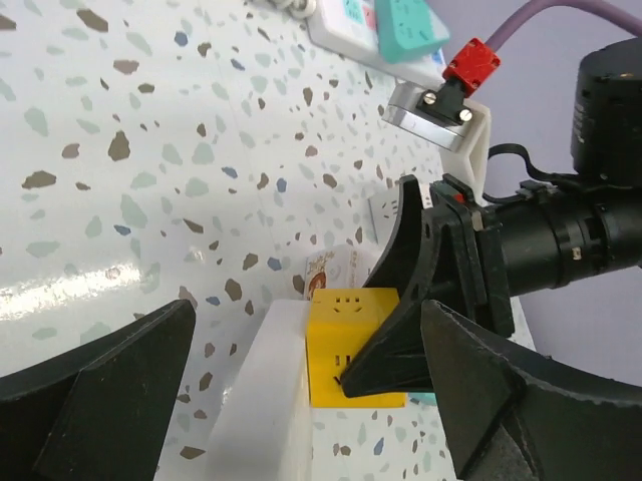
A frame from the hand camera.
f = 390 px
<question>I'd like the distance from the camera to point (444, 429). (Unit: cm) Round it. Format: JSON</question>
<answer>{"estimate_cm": 12}</answer>
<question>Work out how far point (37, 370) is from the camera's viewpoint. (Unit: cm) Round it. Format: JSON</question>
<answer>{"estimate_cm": 8}</answer>
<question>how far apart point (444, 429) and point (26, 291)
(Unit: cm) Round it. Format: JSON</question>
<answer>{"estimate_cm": 24}</answer>
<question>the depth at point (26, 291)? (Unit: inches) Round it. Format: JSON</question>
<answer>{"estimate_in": 9}</answer>
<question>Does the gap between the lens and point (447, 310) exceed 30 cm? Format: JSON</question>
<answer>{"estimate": false}</answer>
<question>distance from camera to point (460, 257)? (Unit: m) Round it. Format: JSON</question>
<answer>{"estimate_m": 0.18}</answer>
